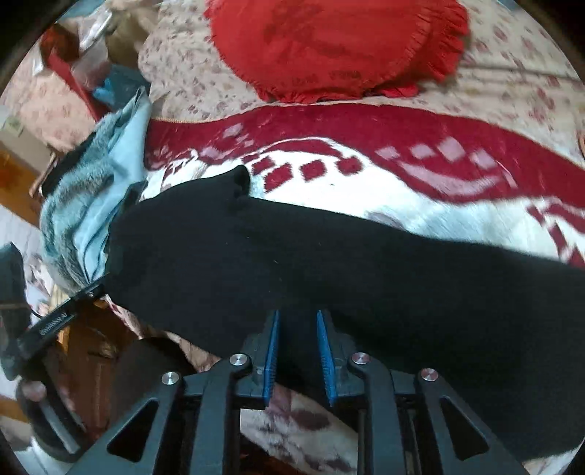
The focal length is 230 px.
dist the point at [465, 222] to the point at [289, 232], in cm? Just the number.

11.9

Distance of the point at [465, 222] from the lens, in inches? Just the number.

4.5

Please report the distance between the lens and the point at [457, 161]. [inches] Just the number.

5.2

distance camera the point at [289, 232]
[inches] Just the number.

5.5

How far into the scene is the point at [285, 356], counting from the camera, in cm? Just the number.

12.4

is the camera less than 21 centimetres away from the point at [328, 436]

yes

